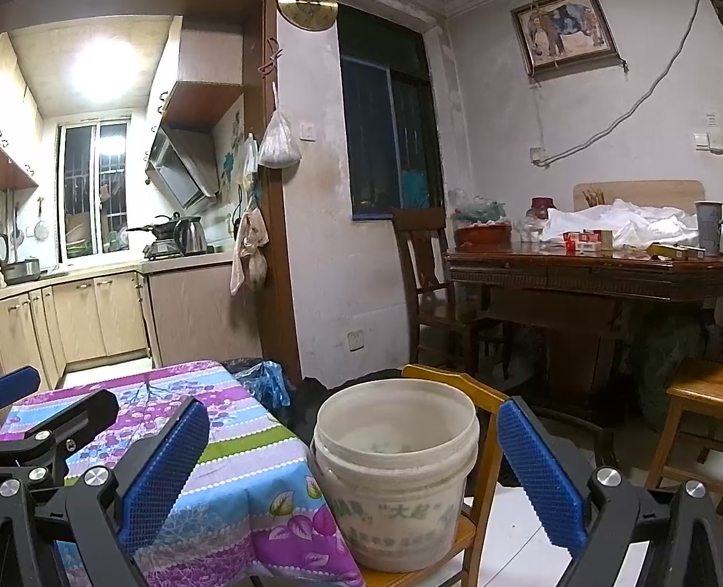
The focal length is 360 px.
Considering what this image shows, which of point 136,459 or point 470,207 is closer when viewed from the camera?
point 136,459

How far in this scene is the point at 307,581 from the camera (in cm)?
41.7

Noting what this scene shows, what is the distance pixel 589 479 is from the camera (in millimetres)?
77

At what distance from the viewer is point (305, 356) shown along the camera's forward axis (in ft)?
5.163

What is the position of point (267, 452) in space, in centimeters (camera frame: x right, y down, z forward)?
(-13.2, 22.5, 46.2)

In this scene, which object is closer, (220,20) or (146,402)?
(146,402)

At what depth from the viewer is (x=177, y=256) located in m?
1.743

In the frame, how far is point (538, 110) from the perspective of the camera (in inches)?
68.17

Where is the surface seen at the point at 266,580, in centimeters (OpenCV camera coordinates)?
(-15.0, 46.1, 42.6)

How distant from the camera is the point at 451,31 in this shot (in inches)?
81.31

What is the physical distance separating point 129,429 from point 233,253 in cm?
108.4

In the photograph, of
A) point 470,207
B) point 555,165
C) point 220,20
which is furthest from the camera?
point 470,207

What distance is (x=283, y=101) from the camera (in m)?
1.400

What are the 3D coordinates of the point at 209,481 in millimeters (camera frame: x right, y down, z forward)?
(-191, 239, 383)

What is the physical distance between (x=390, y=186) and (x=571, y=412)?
1.459 m

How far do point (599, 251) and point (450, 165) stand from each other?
1.601m

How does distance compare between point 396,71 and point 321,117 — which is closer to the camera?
point 321,117

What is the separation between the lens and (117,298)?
8.165 ft

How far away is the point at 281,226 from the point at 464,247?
1.092m

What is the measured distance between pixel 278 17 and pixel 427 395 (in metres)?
1.744

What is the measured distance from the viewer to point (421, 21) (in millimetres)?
1964

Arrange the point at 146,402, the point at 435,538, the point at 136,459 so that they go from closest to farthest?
the point at 136,459, the point at 435,538, the point at 146,402

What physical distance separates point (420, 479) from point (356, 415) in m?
0.227
